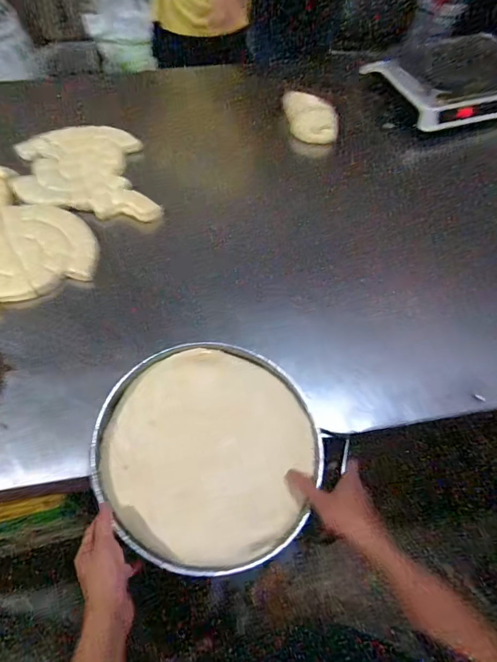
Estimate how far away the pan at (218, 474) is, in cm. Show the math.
Edge pixels: (89, 456), (349, 456)
Real span ≈ 38.4 cm
Apparent span = 349 - 89 = 260 px
Focal length ≈ 410 px
Depth = focal length × real span / apparent span = 410 × 38.4 / 260 = 60.6 cm
